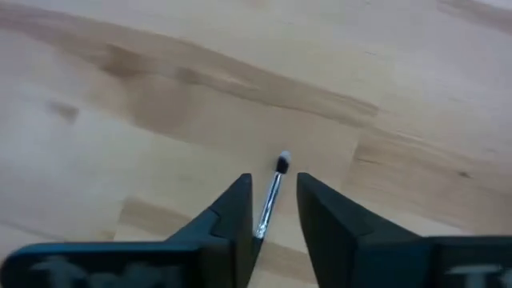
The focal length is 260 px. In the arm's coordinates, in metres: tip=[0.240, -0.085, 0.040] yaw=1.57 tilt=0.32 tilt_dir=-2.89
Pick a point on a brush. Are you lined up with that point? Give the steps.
Brush: at (272, 196)
Going straight down, the gripper lands at: (278, 167)
Gap right in the picture ~ -0.004 m
Gap up in the picture ~ -0.019 m
Picture right, in the arm's axes = (cos(yaw), sin(yaw)) = (cos(1.57), sin(1.57)) = (0.001, 1.000)
Picture up, in the arm's axes = (-sin(yaw), cos(yaw)) = (-1.000, 0.001)
Move = gap right * picture right + gap up * picture up = -0.004 * (0.001, 1.000) + (-0.019) * (-1.000, 0.001) = (0.019, -0.004) m
Goal = tip + move = (0.240, -0.085) + (0.019, -0.004) = (0.259, -0.089) m
Distance to move = sqrt(0.019**2 + (-0.004)**2) = 0.019 m
Lined up (within 0.02 m)? 0.019 < 0.02, so yes
